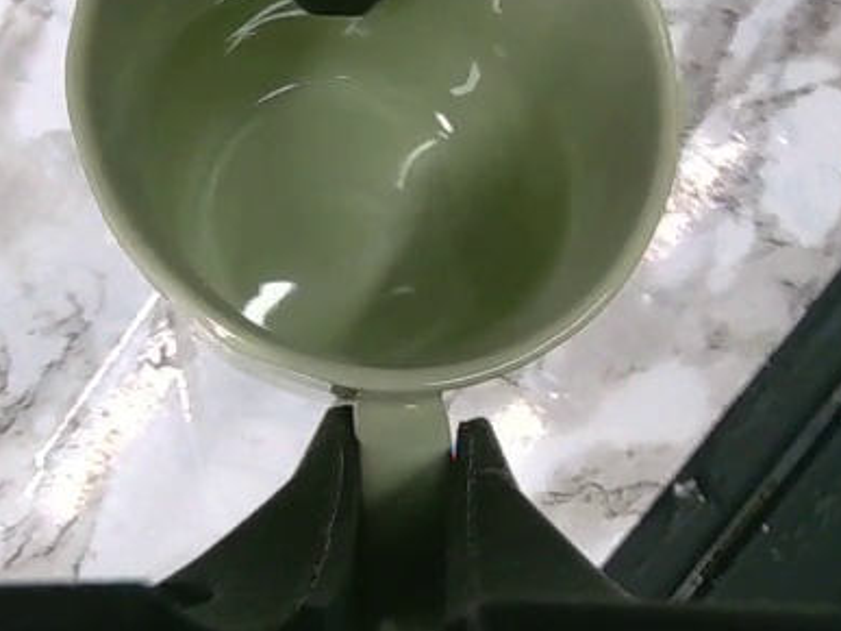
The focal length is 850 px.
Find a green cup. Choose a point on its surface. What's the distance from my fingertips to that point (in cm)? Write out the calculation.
Where the fingertips would meet: pixel (419, 435), depth ≈ 14.9 cm
Green cup: pixel (394, 199), depth ≈ 18.3 cm
Ahead = object depth - fingertip depth = 18.3 - 14.9 = 3.4 cm
Right of the fingertips ≈ -0.7 cm
Down from the fingertips ≈ -4.6 cm
Total distance = √(ahead² + right² + down²) = √(3.4² + (-0.7)² + (-4.6)²) = 5.8 cm
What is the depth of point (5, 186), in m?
0.27
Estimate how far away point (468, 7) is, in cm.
16.0
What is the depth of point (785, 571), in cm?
30.9
